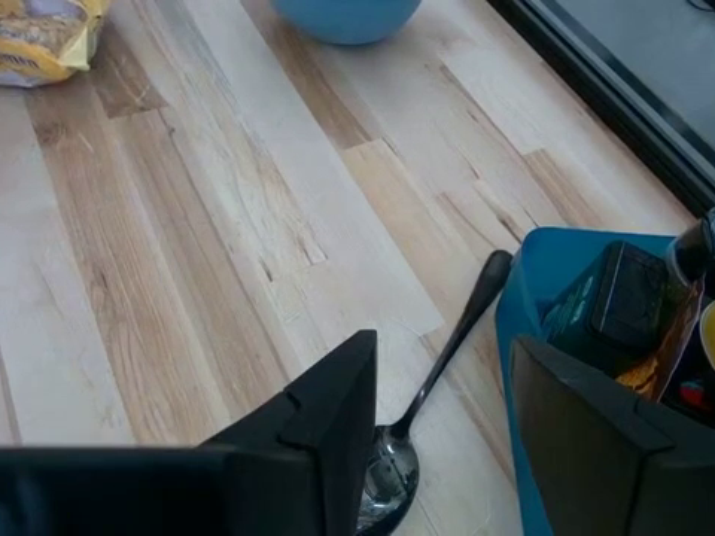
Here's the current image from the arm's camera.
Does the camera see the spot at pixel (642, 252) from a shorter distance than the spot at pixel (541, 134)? yes
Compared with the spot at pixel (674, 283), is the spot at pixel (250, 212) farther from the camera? yes
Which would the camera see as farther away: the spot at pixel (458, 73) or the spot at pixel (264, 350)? spot at pixel (458, 73)
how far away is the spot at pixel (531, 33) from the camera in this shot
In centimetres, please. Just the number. 43.8
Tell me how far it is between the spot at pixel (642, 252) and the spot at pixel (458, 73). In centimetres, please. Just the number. 24.7
